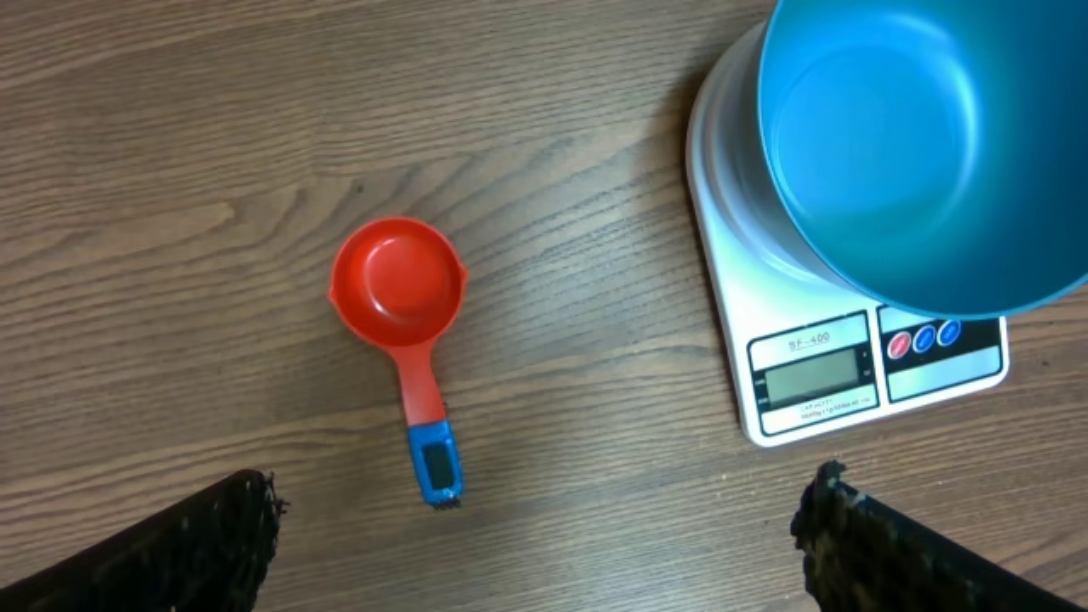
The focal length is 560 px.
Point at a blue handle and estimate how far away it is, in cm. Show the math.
Pixel: (432, 442)
Edge pixels: (414, 470), (459, 461)
Span in the image = √((459 − 414)² + (470 − 461)²) = 46 px
Real span ≈ 2.4 cm
Depth = focal length × real span ÷ span in the image = 560 × 2.4 ÷ 46 = 29.2 cm
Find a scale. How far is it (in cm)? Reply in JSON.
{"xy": [844, 362], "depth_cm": 29.3}
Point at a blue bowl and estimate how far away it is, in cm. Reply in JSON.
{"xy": [923, 92], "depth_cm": 26.7}
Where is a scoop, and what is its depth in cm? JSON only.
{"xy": [398, 269], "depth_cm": 28.9}
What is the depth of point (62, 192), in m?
0.286
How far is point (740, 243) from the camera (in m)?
0.283
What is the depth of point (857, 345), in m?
0.292
